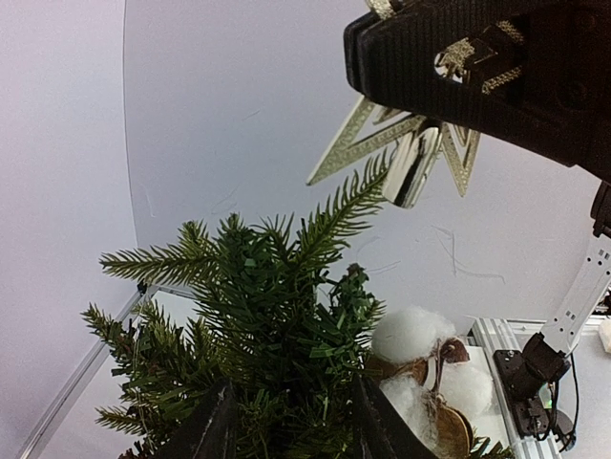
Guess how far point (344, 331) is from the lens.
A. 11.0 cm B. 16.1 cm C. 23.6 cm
A. 11.0 cm
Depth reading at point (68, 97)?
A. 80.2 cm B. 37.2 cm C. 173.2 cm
B. 37.2 cm
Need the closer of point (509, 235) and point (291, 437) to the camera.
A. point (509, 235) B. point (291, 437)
B. point (291, 437)
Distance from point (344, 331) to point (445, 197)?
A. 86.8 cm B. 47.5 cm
B. 47.5 cm
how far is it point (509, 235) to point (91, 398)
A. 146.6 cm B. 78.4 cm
B. 78.4 cm
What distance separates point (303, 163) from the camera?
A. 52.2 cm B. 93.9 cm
A. 52.2 cm
